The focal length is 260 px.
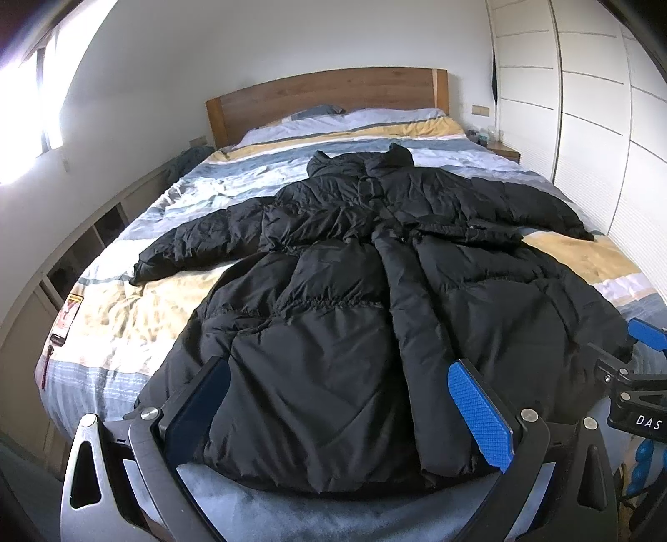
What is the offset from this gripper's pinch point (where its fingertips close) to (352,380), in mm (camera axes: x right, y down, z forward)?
(12, 41, 63)

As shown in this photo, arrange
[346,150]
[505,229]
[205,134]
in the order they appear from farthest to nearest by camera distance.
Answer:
[205,134], [346,150], [505,229]

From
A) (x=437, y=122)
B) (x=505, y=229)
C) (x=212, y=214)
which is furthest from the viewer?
(x=437, y=122)

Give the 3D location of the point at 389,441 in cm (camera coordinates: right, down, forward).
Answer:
(3.5, 10.9, 15.2)

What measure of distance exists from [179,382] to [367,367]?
0.173m

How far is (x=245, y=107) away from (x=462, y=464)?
218.0 cm

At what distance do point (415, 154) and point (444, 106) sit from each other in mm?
1082

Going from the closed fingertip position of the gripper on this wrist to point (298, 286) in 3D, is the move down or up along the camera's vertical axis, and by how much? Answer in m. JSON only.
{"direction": "up", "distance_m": 0.032}

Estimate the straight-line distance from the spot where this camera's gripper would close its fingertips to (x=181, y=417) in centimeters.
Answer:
8.4

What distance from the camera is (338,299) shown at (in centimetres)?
27.6

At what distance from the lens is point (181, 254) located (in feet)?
1.475

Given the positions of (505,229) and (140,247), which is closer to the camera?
(505,229)

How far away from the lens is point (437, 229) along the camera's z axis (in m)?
0.342

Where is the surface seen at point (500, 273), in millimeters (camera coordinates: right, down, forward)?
(206, -14, 280)

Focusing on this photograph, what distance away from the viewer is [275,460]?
0.469 ft

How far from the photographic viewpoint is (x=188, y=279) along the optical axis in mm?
447

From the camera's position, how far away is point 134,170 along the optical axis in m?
1.266

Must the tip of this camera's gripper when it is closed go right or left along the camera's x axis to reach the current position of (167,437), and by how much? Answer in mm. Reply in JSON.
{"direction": "left", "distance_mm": 52}

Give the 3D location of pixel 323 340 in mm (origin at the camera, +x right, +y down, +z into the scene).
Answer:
(-13, 51, 231)

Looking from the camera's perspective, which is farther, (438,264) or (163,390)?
(438,264)

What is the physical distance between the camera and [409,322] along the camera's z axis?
0.234m

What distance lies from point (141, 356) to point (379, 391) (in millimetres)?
374

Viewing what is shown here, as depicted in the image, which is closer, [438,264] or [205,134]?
[438,264]

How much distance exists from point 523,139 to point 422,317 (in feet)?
6.603

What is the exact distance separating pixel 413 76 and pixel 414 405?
81.61 inches

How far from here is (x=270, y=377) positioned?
20.5cm

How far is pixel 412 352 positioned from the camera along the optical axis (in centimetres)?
20.7
